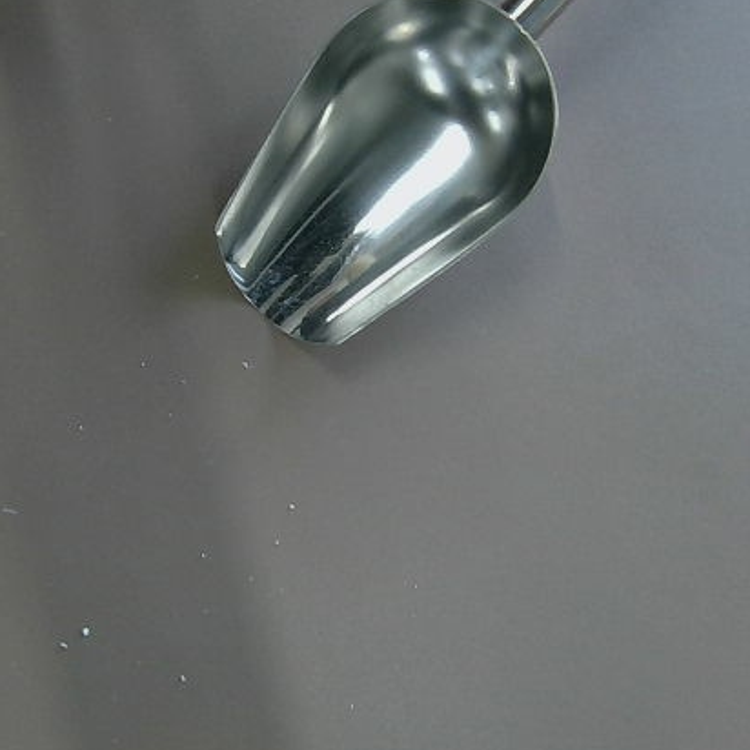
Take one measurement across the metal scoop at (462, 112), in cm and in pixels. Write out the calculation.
True size ≈ 9.3 cm
Endpoints: (339, 33), (544, 165)
Size in the image = √((544 − 339)² + (165 − 33)²) = 244 px
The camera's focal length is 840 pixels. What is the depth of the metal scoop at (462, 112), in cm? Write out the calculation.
Depth = focal length × true size ÷ size in the image = 840 × 9.3 ÷ 244 = 32.0 cm
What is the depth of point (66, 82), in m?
0.363
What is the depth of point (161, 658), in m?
0.356
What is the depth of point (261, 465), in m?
0.356
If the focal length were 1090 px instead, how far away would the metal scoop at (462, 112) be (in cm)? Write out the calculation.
Depth = focal length × true size ÷ size in the image = 1090 × 9.3 ÷ 244 = 41.5 cm
